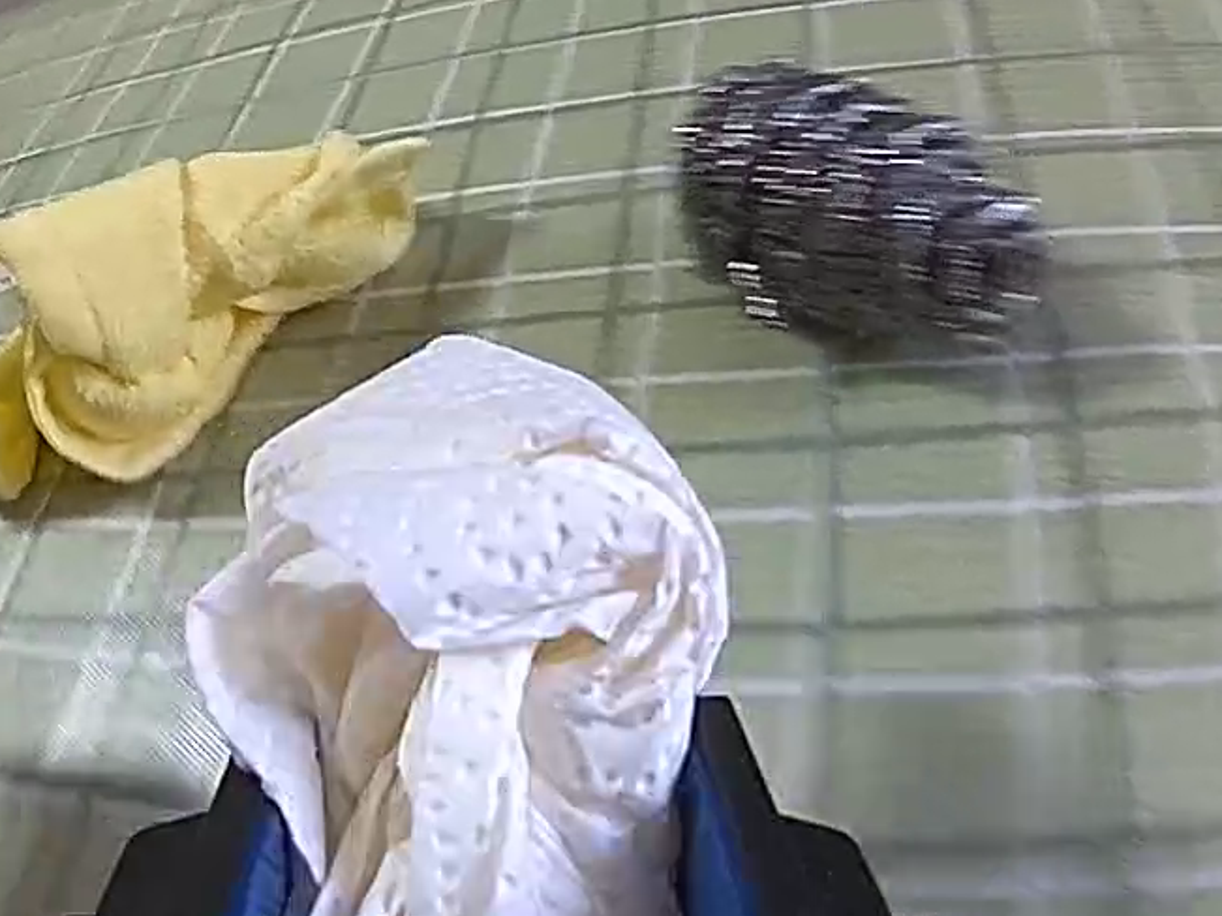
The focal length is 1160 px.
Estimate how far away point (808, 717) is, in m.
0.171
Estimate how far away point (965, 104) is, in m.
0.246
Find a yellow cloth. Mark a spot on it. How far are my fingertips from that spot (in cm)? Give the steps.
Where the fingertips would meet: pixel (491, 757), depth ≈ 12.9 cm
Yellow cloth: pixel (152, 280), depth ≈ 23.1 cm
Ahead = object depth - fingertip depth = 23.1 - 12.9 = 10.2 cm
Right of the fingertips ≈ -6.9 cm
Down from the fingertips ≈ -6.9 cm
Total distance = sqrt(ahead^2 + right^2 + down^2) = sqrt(10.2^2 + (-6.9)^2 + (-6.9)^2) = 14.1 cm
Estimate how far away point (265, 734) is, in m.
0.103
